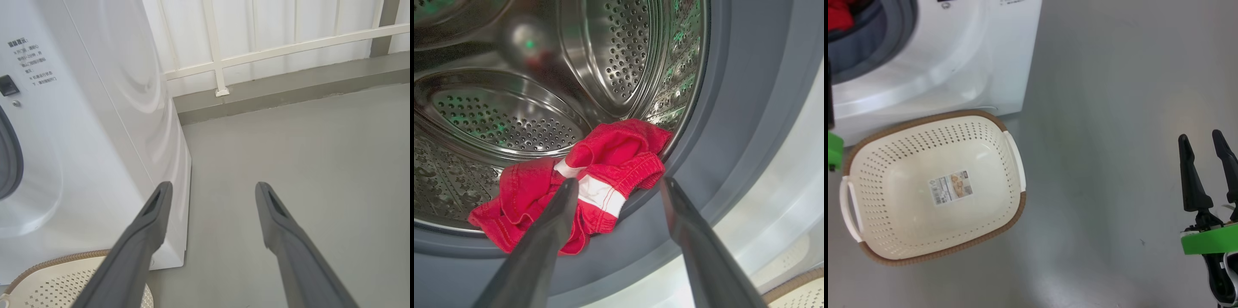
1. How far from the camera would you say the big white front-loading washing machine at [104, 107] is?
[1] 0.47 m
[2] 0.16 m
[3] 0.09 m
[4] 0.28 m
[4]
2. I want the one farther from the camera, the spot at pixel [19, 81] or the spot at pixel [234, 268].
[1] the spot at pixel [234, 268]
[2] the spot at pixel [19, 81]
[1]
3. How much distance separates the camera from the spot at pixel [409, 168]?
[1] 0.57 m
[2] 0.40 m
[1]
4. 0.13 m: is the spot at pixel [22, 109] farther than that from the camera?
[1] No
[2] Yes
[2]
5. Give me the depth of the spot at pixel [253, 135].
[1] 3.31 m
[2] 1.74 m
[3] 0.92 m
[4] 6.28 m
[3]
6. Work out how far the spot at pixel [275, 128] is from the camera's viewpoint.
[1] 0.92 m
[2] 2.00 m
[1]
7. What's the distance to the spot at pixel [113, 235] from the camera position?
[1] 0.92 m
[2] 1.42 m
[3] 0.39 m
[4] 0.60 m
[3]
